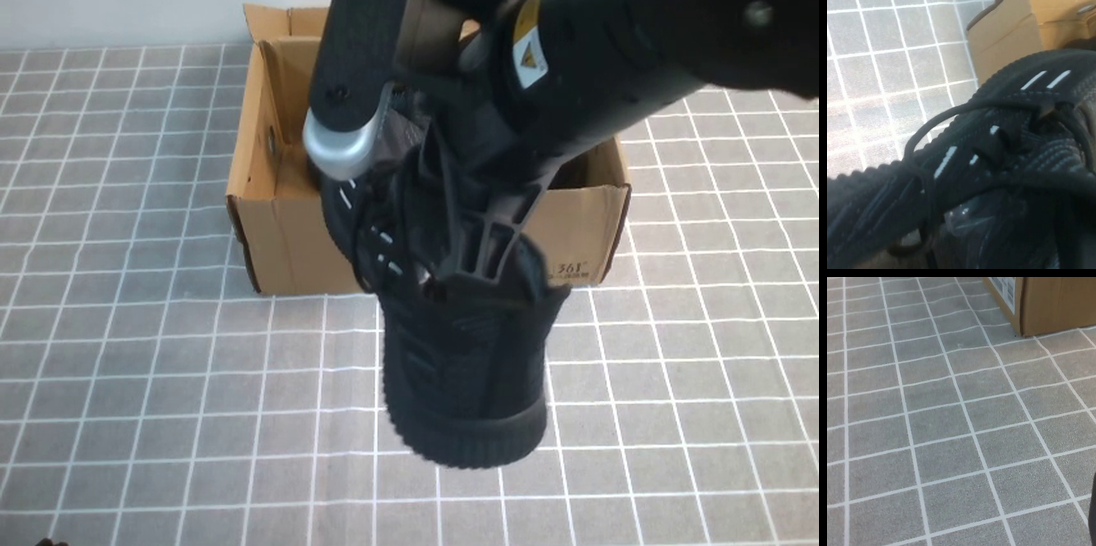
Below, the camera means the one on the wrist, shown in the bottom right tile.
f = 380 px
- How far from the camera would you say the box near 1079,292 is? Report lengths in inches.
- 14.8 in
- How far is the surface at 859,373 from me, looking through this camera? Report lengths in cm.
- 37.3 cm
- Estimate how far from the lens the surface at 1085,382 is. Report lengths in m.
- 0.340 m
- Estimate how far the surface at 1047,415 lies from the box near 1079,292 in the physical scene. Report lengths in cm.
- 14.2 cm
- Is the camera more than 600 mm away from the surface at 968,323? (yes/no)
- No
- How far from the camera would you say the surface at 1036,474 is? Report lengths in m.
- 0.268 m
